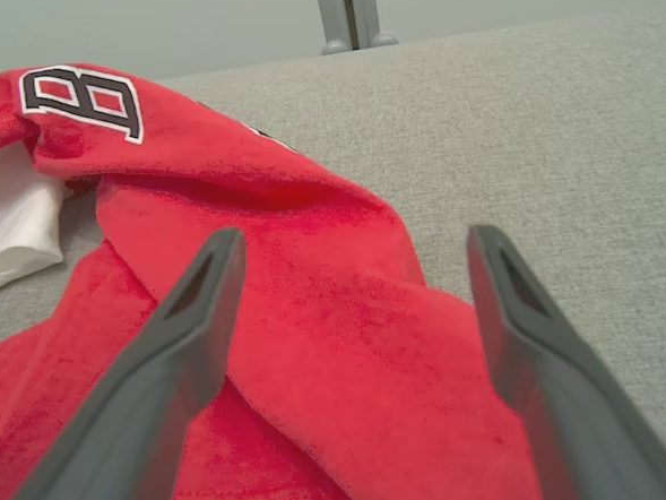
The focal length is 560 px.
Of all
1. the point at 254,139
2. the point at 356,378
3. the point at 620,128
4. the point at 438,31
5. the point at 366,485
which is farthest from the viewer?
the point at 438,31

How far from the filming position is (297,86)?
1.217ft

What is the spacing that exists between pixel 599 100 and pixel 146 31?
67.3 centimetres

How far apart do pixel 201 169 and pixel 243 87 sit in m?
0.192

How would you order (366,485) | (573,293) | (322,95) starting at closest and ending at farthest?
1. (366,485)
2. (573,293)
3. (322,95)

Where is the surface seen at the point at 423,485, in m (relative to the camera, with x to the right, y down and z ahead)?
(0.023, 0.058, 0.144)

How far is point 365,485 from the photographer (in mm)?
145

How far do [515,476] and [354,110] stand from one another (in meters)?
0.230

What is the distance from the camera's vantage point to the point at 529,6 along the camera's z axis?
71.8 centimetres

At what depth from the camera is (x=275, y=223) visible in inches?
8.64

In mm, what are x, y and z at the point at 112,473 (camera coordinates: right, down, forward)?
(-25, 25, 66)

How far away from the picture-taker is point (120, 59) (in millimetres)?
798

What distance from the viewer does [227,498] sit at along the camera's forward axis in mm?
166

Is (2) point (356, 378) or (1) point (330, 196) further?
(1) point (330, 196)

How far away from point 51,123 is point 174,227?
0.083 meters

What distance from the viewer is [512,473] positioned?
14.4 centimetres

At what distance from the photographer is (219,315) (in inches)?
3.64

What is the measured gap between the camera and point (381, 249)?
197 millimetres

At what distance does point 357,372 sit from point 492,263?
8.5 cm

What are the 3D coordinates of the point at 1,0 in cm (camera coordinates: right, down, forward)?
(-46.4, -34.8, 74.8)

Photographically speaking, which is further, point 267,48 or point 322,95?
point 267,48

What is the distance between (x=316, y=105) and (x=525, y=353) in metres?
0.280

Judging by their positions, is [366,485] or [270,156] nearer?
[366,485]
